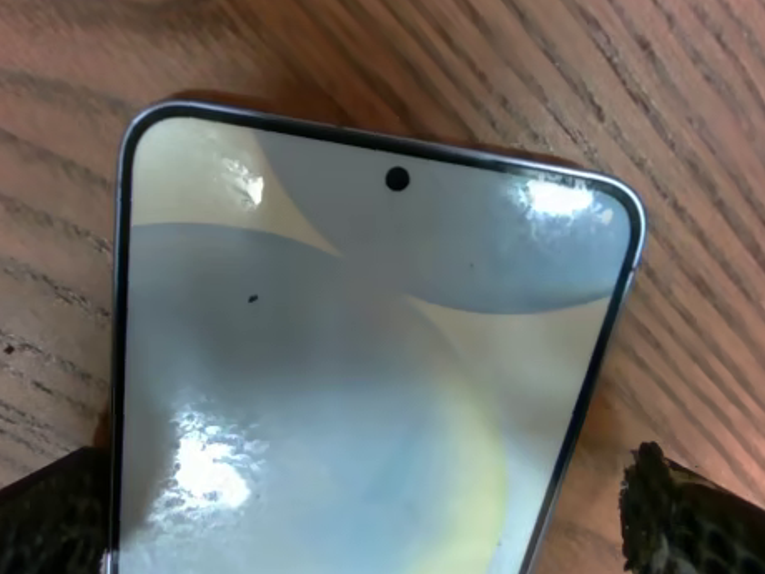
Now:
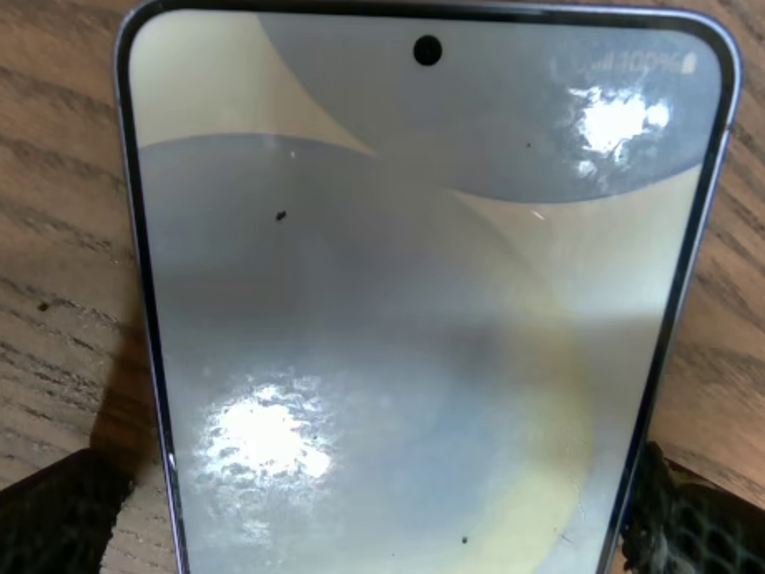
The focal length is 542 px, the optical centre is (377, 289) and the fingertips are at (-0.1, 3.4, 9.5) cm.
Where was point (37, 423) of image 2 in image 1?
out of view
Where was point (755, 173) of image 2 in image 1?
[655, 301]
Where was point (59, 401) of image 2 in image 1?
[8, 440]
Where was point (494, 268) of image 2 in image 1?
[431, 359]
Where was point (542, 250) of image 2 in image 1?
[476, 351]
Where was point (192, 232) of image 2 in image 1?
[170, 302]
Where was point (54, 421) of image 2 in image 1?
out of view
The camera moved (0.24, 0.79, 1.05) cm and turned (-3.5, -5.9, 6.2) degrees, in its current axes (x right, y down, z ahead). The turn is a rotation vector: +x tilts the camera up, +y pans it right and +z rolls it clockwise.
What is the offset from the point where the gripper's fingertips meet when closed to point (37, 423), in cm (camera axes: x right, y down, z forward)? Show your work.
Same point in image 1: out of view, so can't triangulate
Depth ≈ 9.5 cm
Right of the camera = (x − centre x) × depth ÷ focal length = (37 − 377) × 9.5 ÷ 542 = -6.0 cm
Down from the camera = (y − centre y) × depth ÷ focal length = (423 − 289) × 9.5 ÷ 542 = 2.3 cm
From the fingertips = (right, down, depth) − fingertips = (-6.0, 2.3, 9.5) − (-0.1, 3.4, 9.5) = (-5.9, -1.1, 0.0) cm
Between the fingers? no
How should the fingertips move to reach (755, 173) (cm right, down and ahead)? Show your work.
Same point in image 1: (655, 301)
Lens distortion: small
Without the rotation = (655, 301) rotated by (3.5, 5.9, -6.2) degrees = (728, 232)
Parallax in y = 232 − 173 = 59 px
Pixels from centre = 232 − 289 = -57 px
Depth = (focal length × move down − pixels from centre × move ahead) ÷ parallax = (542 × 0.79 − (-57) × 1.05) ÷ 59 = (428.18 − (-59.85)) ÷ 59 = 488.03 ÷ 59 = 8.3 cm
Right of the camera = (x − centre x) × depth ÷ focal length = (755 − 377) × 8.3 ÷ 542 = 5.8 cm
Down from the camera = (y − centre y) × depth ÷ focal length = (173 − 289) × 8.3 ÷ 542 = -1.8 cm
From the fingertips = (right, down, depth) − fingertips = (5.8, -1.8, 8.3) − (-0.1, 3.4, 9.5) = (5.9, -5.2, -1.2) cm
Between the fingers? no
